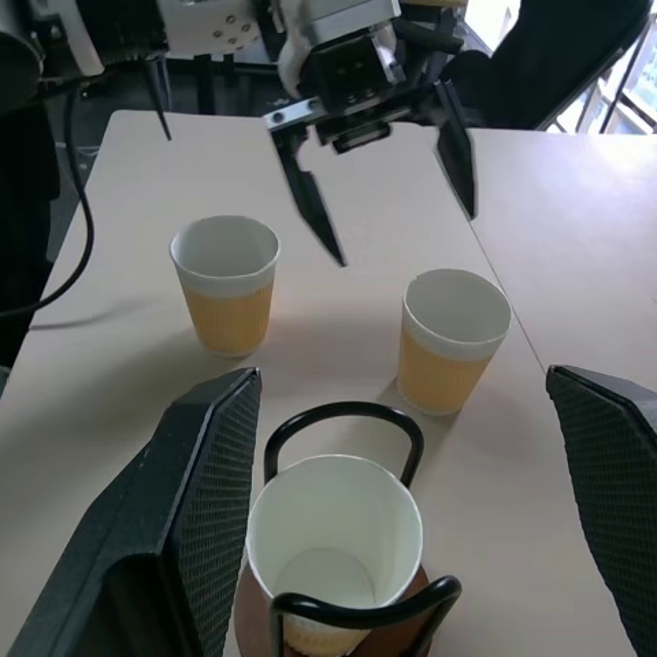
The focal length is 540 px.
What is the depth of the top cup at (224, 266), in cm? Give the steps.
Actual span ≈ 10.2 cm
Edges: (224, 216), (224, 355)
Span in pixels = 355 − 216 = 139 px
Depth = focal length × actual span ÷ span in pixels = 540 × 10.2 ÷ 139 = 39.6 cm
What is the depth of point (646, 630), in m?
0.070
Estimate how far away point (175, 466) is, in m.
0.068
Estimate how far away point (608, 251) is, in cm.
57.8
